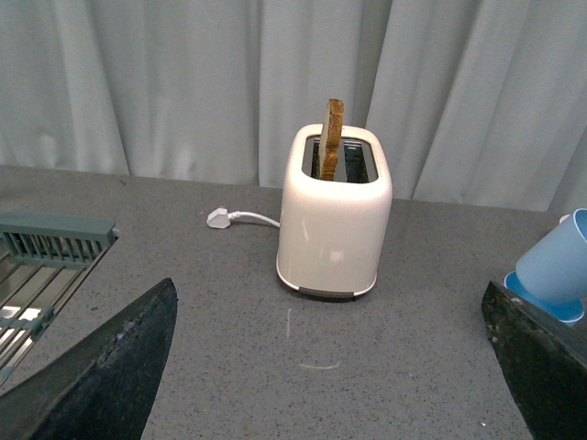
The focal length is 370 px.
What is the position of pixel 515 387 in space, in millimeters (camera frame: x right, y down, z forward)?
(53, 38, 86)

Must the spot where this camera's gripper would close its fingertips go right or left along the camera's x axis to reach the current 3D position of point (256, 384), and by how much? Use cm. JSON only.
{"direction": "left", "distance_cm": 4.9}

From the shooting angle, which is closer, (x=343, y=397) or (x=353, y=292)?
(x=343, y=397)

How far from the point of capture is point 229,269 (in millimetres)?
531

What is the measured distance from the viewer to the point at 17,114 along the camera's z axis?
28.11 inches

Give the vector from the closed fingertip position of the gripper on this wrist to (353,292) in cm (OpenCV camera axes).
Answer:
(6.8, 6.9, 37.5)

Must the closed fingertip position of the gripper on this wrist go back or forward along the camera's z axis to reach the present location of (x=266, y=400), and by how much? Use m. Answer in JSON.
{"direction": "forward", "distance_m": 0.269}

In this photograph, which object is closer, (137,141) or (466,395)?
(466,395)

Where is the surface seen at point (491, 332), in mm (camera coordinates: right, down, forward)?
(52, 28, 95)

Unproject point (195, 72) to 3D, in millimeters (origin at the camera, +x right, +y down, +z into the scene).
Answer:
(-170, -268, 639)

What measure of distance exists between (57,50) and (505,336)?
81.3 cm

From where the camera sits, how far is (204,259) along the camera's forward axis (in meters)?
0.55

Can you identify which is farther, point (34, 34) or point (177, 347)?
point (34, 34)

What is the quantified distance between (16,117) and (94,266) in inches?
16.56

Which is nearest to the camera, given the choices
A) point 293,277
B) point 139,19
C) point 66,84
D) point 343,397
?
point 343,397

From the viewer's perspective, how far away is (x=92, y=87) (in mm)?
660

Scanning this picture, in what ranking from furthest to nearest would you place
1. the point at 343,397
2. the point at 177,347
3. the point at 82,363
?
the point at 177,347 > the point at 343,397 > the point at 82,363

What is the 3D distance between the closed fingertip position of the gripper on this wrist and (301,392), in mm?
318

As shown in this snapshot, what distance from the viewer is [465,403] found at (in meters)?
0.38

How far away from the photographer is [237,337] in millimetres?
432

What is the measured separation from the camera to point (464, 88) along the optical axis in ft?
1.92

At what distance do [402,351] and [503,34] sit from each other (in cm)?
49.0

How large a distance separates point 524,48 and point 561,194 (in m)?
0.31

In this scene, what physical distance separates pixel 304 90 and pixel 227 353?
454mm

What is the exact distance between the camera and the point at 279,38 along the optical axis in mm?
598

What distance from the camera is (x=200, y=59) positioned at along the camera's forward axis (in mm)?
622

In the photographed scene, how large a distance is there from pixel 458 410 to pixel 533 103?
0.52 meters
